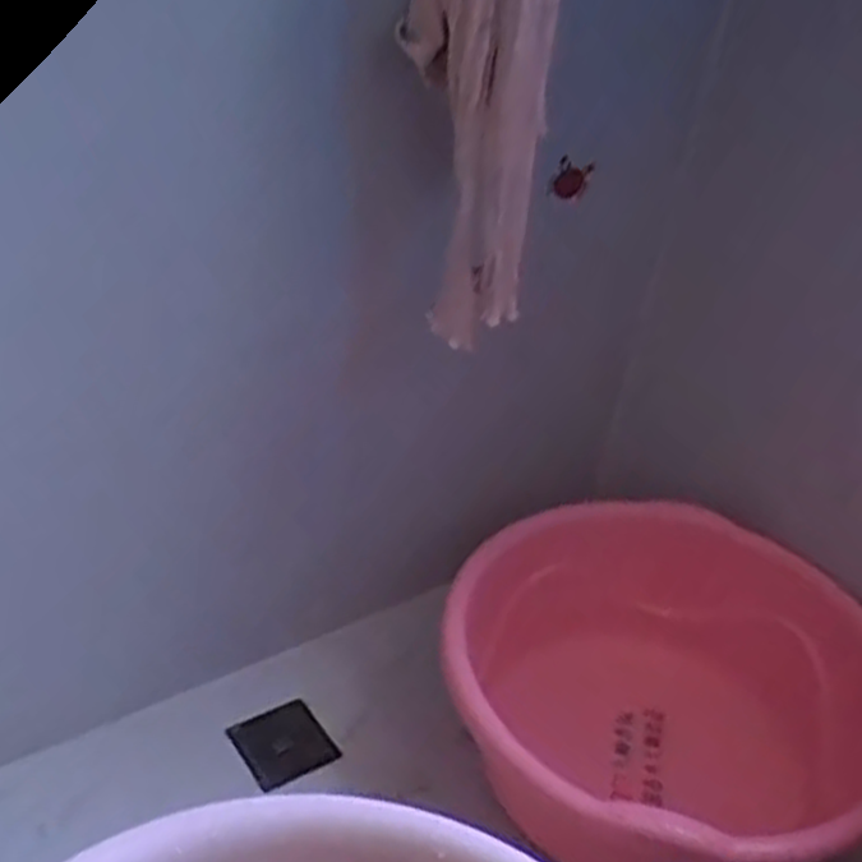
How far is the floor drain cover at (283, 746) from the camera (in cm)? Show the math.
Edge pixels: (243, 762), (322, 725)
Physical size ≈ 9.7 cm
Apparent size = √((322 − 243)² + (762 − 725)²) = 87 px
Focal length ≈ 1020 px
Depth = focal length × physical size / apparent size = 1020 × 9.7 / 87 = 113.7 cm
